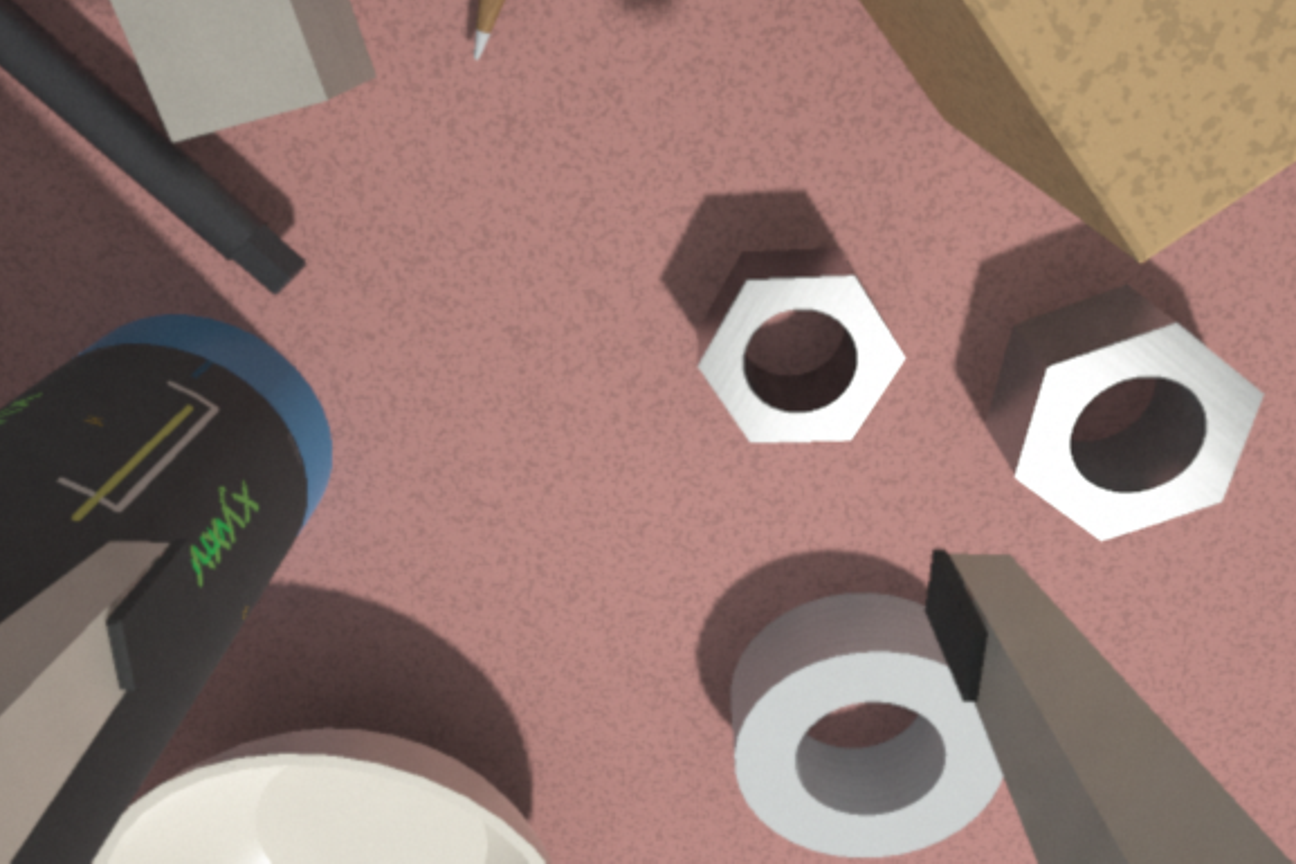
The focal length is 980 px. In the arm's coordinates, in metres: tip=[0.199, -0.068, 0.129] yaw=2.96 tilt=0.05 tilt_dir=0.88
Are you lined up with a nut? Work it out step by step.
Nut: at (816, 391)
Where the gripper would land: (611, 303)
Error right in the picture ≈ 0.040 m
Error up in the picture ≈ -0.013 m
Picture right, in the arm's axes = (cos(yaw), sin(yaw)) = (cos(2.96), sin(2.96)) = (-0.984, 0.181)
Picture up, in the arm's axes = (-sin(yaw), cos(yaw)) = (-0.181, -0.984)
Move = error right · picture right + error up · picture up = 0.040 · (-0.984, 0.181) + (-0.013) · (-0.181, -0.984) = (-0.037, 0.020) m
Goal = tip + move = (0.199, -0.068) + (-0.037, 0.020) = (0.162, -0.048) m
Distance to move = √((-0.037)² + 0.020²) = 0.042 m
Lined up (within 0.02 m)? 0.042 ≥ 0.02, so no
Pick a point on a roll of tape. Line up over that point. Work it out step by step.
Roll of tape: at (856, 782)
Where the gripper would land: (611, 303)
Error right in the picture ≈ 0.056 m
Error up in the picture ≈ -0.112 m
Picture right, in the arm's axes = (cos(yaw), sin(yaw)) = (cos(2.96), sin(2.96)) = (-0.984, 0.181)
Picture up, in the arm's axes = (-sin(yaw), cos(yaw)) = (-0.181, -0.984)
Move = error right · picture right + error up · picture up = 0.056 · (-0.984, 0.181) + (-0.112) · (-0.181, -0.984) = (-0.035, 0.120) m
Goal = tip + move = (0.199, -0.068) + (-0.035, 0.120) = (0.164, 0.052) m
Distance to move = √((-0.035)² + 0.120²) = 0.125 m
Lined up already (within 0.02 m)? 0.125 ≥ 0.02, so no
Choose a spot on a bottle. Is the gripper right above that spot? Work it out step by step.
Bottle: at (7, 532)
Where the gripper would land: (611, 303)
Error right in the picture ≈ -0.075 m
Error up in the picture ≈ -0.007 m
Picture right, in the arm's axes = (cos(yaw), sin(yaw)) = (cos(2.96), sin(2.96)) = (-0.984, 0.181)
Picture up, in the arm's axes = (-sin(yaw), cos(yaw)) = (-0.181, -0.984)
Move = error right · picture right + error up · picture up = -0.075 · (-0.984, 0.181) + (-0.007) · (-0.181, -0.984) = (0.075, -0.007) m
Goal = tip + move = (0.199, -0.068) + (0.075, -0.007) = (0.274, -0.075) m
Distance to move = √(0.075² + (-0.007)²) = 0.075 m
Lined up (within 0.02 m)? 0.075 ≥ 0.02, so no
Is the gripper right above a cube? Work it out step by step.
Cube: at (239, 25)
Where the gripper would land: (611, 303)
Error right in the picture ≈ -0.055 m
Error up in the picture ≈ 0.054 m
Picture right, in the arm's axes = (cos(yaw), sin(yaw)) = (cos(2.96), sin(2.96)) = (-0.984, 0.181)
Picture up, in the arm's axes = (-sin(yaw), cos(yaw)) = (-0.181, -0.984)
Move = error right · picture right + error up · picture up = -0.055 · (-0.984, 0.181) + 0.054 · (-0.181, -0.984) = (0.044, -0.063) m
Goal = tip + move = (0.199, -0.068) + (0.044, -0.063) = (0.243, -0.131) m
Distance to move = √(0.044² + (-0.063)²) = 0.077 m
Lined up (within 0.02 m)? 0.077 ≥ 0.02, so no
